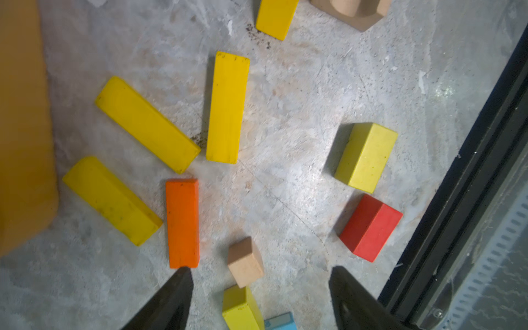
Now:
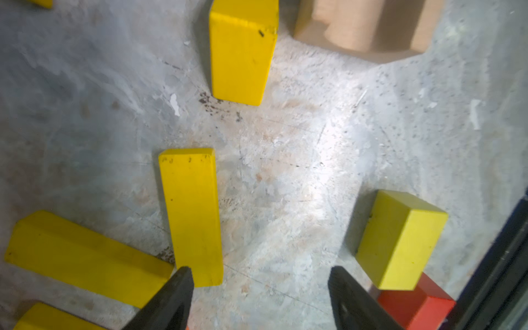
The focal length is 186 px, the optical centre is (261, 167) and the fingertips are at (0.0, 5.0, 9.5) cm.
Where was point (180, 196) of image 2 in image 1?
[223, 83]
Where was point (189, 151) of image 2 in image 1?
[235, 56]
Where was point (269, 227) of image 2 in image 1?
[275, 135]
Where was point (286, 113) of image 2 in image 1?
[299, 51]
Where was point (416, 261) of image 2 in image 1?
[375, 166]
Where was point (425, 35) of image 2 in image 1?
[385, 5]
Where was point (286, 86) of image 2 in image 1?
[302, 32]
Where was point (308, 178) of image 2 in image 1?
[308, 102]
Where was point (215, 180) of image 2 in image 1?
[246, 84]
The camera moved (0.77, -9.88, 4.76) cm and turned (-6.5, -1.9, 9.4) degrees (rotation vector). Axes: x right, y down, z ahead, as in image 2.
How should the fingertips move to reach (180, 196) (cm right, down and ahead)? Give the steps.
Same point in image 1: (223, 83)
Lens distortion: small, but non-square pixels can throw off triangulation
Estimated depth: about 11.1 cm
Right of the camera = (x - centre x) * depth / focal length = (180 - 261) * 11.1 / 186 = -4.8 cm
Down from the camera = (y - centre y) * depth / focal length = (196 - 167) * 11.1 / 186 = 1.7 cm
From the fingertips = (right, down, depth) - fingertips = (-4.8, 1.7, 11.1) - (0.0, 5.0, 9.5) = (-4.8, -3.3, 1.6) cm
Is that point where the fingertips would close? no
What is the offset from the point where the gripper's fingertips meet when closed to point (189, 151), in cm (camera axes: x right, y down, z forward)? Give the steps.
Same point in image 1: (235, 56)
Lens distortion: small
Without the rotation = (235, 56) rotated by (6.5, 1.9, -9.4) degrees = (219, 32)
Shift in y = 32 - 151 = -119 px
Pixels from centre = 32 - 167 = -135 px
Depth = (focal length * move down - pixels from centre * move ahead) / shift = (186 * (-9.88) - (-135) * 4.76) / (-119) = (-1837.68 - (-642.6)) / (-119) = -1195.08 / (-119) = 10.0 cm
Right of the camera = (x - centre x) * depth / focal length = (189 - 261) * 10.0 / 186 = -3.9 cm
Down from the camera = (y - centre y) * depth / focal length = (151 - 167) * 10.0 / 186 = -0.9 cm
From the fingertips = (right, down, depth) - fingertips = (-3.9, -0.9, 10.0) - (0.0, 5.0, 9.5) = (-3.9, -5.9, 0.5) cm
Is that point where the fingertips would close? no
